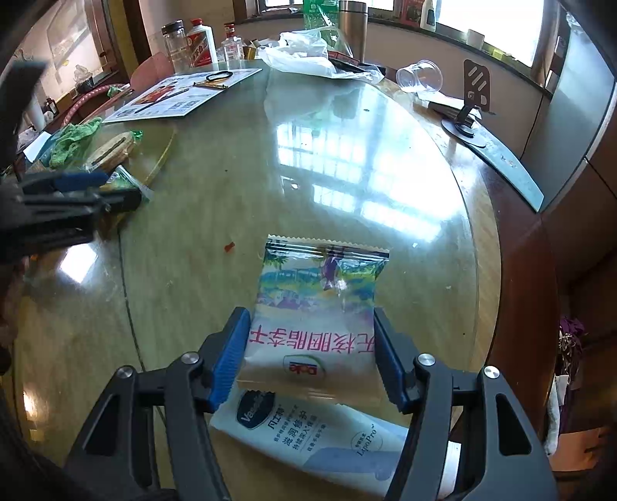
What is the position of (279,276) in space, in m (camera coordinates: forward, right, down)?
(0.118, -0.013, 0.011)

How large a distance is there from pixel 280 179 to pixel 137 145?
0.208 meters

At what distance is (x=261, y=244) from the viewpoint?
17.3 cm

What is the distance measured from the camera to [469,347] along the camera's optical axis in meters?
0.131

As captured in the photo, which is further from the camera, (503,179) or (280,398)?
(503,179)

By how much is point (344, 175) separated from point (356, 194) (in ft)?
0.081

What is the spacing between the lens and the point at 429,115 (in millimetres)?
301

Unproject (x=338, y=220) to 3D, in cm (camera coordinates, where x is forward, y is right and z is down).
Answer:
(17.9, 2.4, -2.6)

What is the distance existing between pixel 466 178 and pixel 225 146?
0.279 meters

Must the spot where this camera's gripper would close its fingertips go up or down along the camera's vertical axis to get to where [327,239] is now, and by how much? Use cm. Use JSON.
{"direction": "up", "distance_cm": 4.8}

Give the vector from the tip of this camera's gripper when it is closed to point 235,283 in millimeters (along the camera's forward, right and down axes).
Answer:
(30, -50, -16)

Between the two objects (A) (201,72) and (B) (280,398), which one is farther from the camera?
(A) (201,72)

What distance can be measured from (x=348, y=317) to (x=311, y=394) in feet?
0.122

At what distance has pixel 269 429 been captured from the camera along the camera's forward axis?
104 millimetres

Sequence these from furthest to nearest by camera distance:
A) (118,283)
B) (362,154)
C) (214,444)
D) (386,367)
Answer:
(362,154)
(118,283)
(214,444)
(386,367)

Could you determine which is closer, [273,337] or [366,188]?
[273,337]

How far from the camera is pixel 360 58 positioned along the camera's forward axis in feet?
1.286

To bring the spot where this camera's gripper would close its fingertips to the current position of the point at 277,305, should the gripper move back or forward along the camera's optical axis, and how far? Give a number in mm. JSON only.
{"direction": "back", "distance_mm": 20}

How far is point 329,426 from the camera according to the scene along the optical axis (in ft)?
0.333

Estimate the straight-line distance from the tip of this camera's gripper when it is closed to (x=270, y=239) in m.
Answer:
0.049

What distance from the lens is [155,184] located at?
214 mm

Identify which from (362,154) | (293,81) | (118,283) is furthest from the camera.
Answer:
(293,81)

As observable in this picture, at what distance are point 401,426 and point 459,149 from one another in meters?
0.327

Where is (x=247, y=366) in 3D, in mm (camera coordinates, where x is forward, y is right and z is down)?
(89, -24, 46)

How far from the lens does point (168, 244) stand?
17.7 centimetres

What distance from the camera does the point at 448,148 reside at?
252 millimetres

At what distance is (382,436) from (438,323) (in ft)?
0.265
